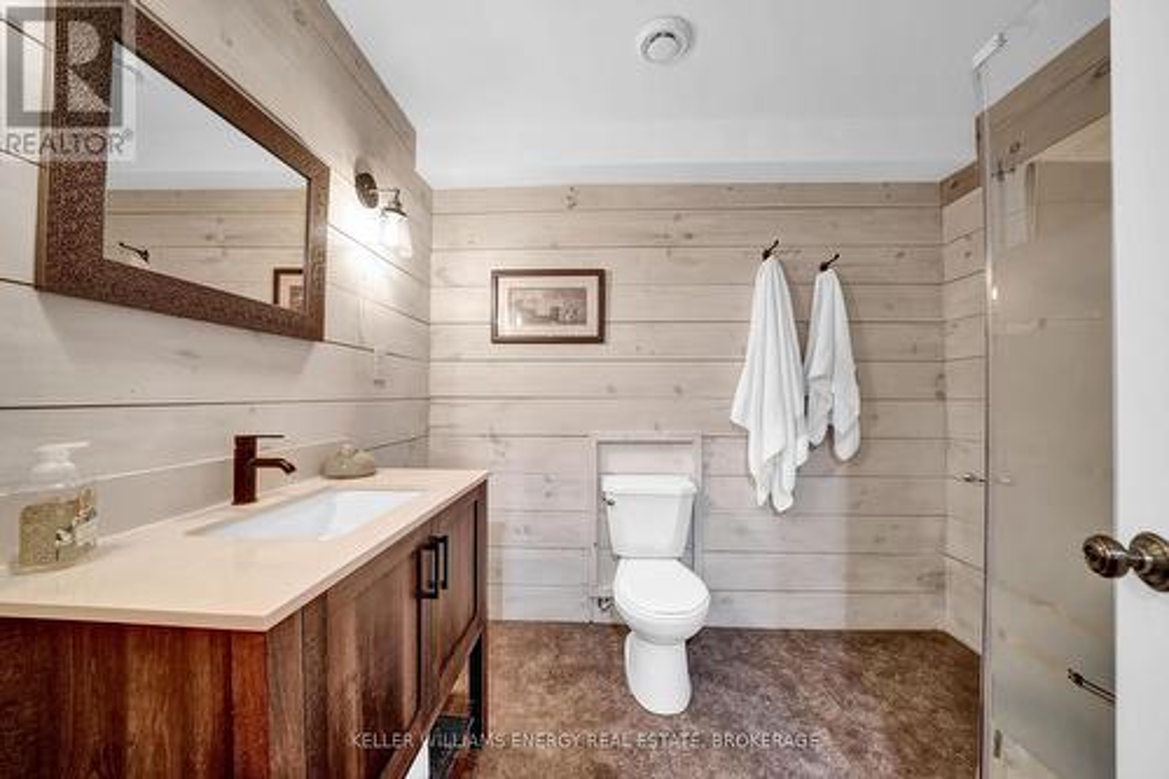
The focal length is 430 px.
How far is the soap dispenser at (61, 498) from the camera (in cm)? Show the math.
Opposite edges: (56, 443), (55, 568)
Actual span ≈ 18.1 cm
Apparent span = sqrt((56 - 55)^2 + (568 - 443)^2) = 125 px
Distance = focal length * actual span / apparent span = 430 * 18.1 / 125 = 62.3 cm
